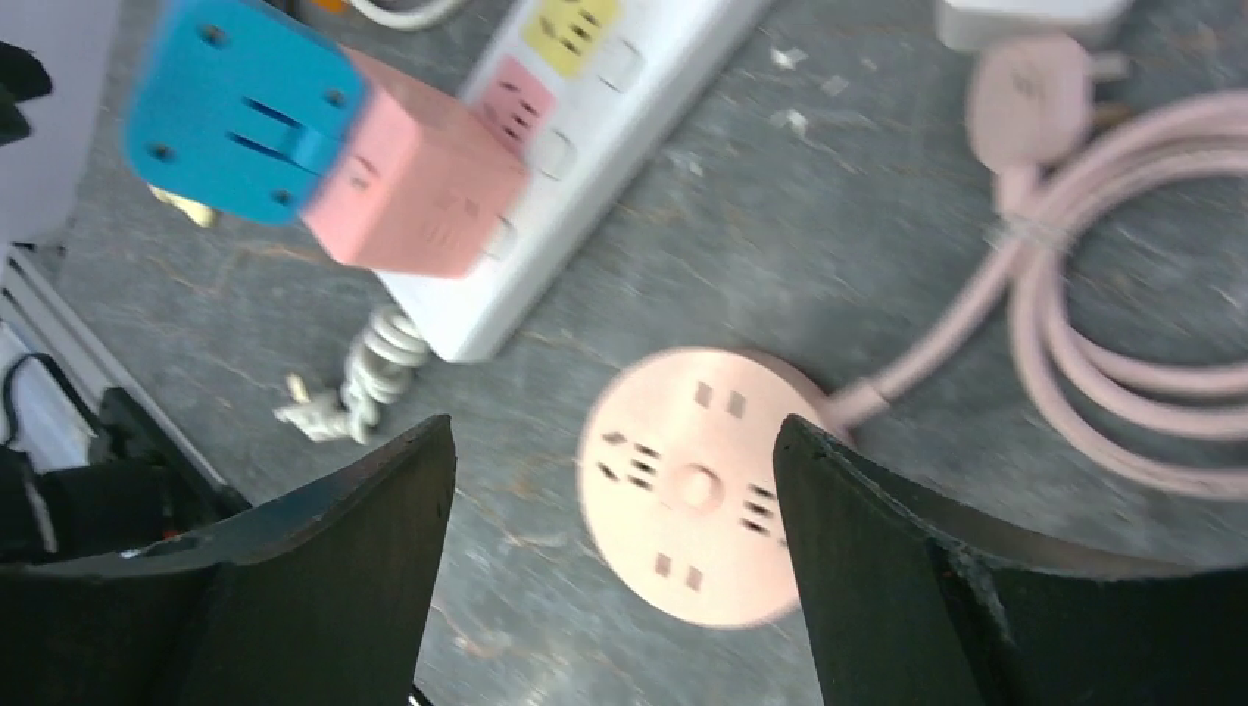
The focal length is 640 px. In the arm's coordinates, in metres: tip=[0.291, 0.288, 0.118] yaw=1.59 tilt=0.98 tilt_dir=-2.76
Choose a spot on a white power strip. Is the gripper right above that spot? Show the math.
White power strip: at (595, 69)
Spot straight below the gripper: (726, 404)
Gap right in the image ≈ -0.051 m
Gap up in the image ≈ 0.127 m
Image right, in the arm's axes = (cos(yaw), sin(yaw)) = (cos(1.59), sin(1.59)) = (-0.019, 1.000)
Image up, in the arm's axes = (-sin(yaw), cos(yaw)) = (-1.000, -0.019)
Move = gap right · image right + gap up · image up = -0.051 · (-0.019, 1.000) + 0.127 · (-1.000, -0.019) = (-0.126, -0.053) m
Goal = tip + move = (0.291, 0.288) + (-0.126, -0.053) = (0.165, 0.235) m
Length of the move = √((-0.126)² + (-0.053)²) = 0.137 m
Lined up (within 0.02 m)? 0.137 ≥ 0.02, so no
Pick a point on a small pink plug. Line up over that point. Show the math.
Small pink plug: at (1038, 77)
Spot straight below the gripper: (726, 404)
Gap right in the image ≈ 0.092 m
Gap up in the image ≈ 0.094 m
Image right, in the arm's axes = (cos(yaw), sin(yaw)) = (cos(1.59), sin(1.59)) = (-0.019, 1.000)
Image up, in the arm's axes = (-sin(yaw), cos(yaw)) = (-1.000, -0.019)
Move = gap right · image right + gap up · image up = 0.092 · (-0.019, 1.000) + 0.094 · (-1.000, -0.019) = (-0.096, 0.090) m
Goal = tip + move = (0.291, 0.288) + (-0.096, 0.090) = (0.195, 0.378) m
Length of the move = √((-0.096)² + 0.090²) = 0.132 m
Lined up already (within 0.02 m)? 0.132 ≥ 0.02, so no
